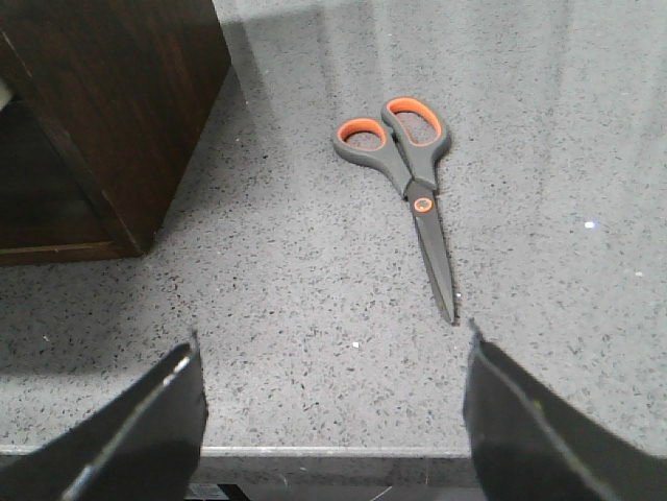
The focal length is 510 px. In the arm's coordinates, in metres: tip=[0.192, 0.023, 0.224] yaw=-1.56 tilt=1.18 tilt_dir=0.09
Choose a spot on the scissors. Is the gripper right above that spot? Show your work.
Scissors: at (411, 174)
Going straight down, the gripper lands: below the picture
Offset right in the picture: about 0.031 m
Offset up in the picture: about 0.205 m
Picture right, in the arm's axes = (cos(yaw), sin(yaw)) = (cos(-1.56), sin(-1.56)) = (0.011, -1.000)
Picture up, in the arm's axes = (-sin(yaw), cos(yaw)) = (1.000, 0.011)
Move = offset right * picture right + offset up * picture up = 0.031 * (0.011, -1.000) + 0.205 * (1.000, 0.011) = (0.205, -0.029) m
Target = tip + move = (0.192, 0.023) + (0.205, -0.029) = (0.397, -0.006) m
Length of the move = sqrt(0.205^2 + (-0.029)^2) = 0.207 m
Lined up (within 0.02 m)? 0.207 >= 0.02, so no
